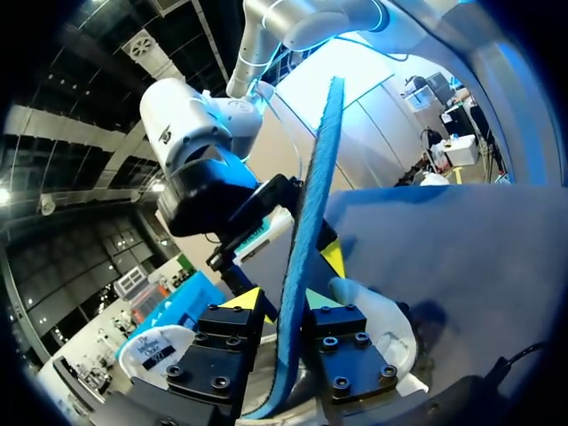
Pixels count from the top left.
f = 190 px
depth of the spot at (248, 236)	0.19 meters.
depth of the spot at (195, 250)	2.32 meters.
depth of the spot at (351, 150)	2.01 meters.
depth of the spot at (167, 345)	0.11 meters.
